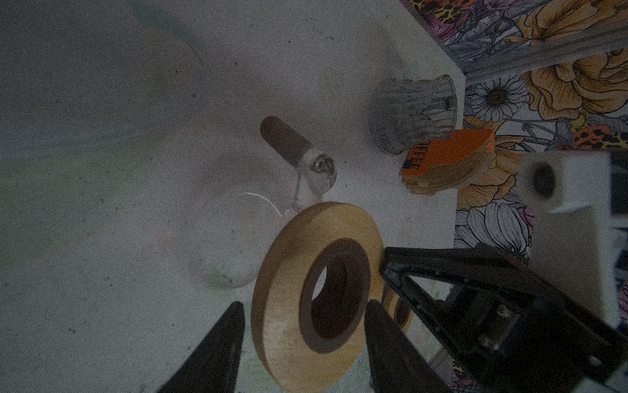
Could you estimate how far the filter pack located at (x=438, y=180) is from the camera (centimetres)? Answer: 40.0 centimetres
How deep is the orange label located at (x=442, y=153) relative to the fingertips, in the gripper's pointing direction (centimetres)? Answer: 30.1 centimetres
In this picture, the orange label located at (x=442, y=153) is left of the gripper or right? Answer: right
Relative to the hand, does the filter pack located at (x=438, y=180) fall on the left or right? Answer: right
